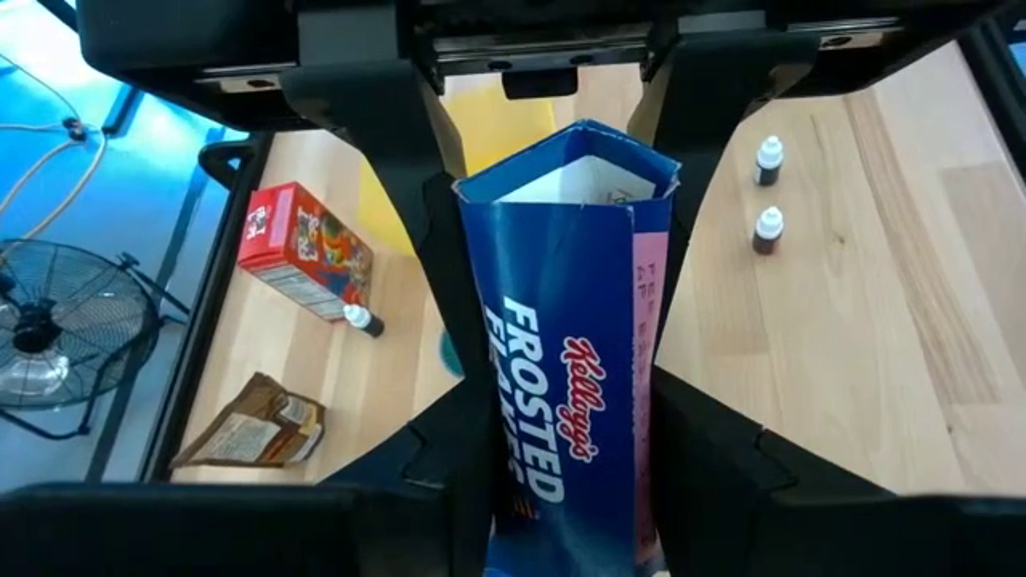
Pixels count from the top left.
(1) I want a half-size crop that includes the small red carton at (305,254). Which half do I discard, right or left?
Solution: right
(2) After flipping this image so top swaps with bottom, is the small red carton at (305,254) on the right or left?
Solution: left
